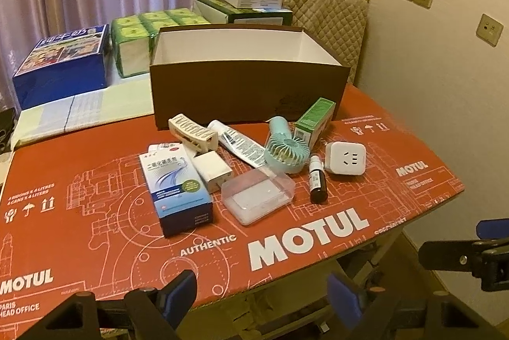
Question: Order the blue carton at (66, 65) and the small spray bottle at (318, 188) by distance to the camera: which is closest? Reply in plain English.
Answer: Comparing the blue carton at (66, 65) with the small spray bottle at (318, 188), the nearer to the camera is the small spray bottle.

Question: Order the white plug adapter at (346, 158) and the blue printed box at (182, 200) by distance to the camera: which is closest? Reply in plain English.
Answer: Comparing the white plug adapter at (346, 158) with the blue printed box at (182, 200), the nearer to the camera is the blue printed box.

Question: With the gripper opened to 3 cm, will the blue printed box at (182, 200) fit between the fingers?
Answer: no

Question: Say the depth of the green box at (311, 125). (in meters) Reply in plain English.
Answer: The depth of the green box at (311, 125) is 0.422 m.

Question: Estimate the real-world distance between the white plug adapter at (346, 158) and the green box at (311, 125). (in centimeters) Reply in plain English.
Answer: The vector from the white plug adapter at (346, 158) to the green box at (311, 125) has a length of 7.2 cm.

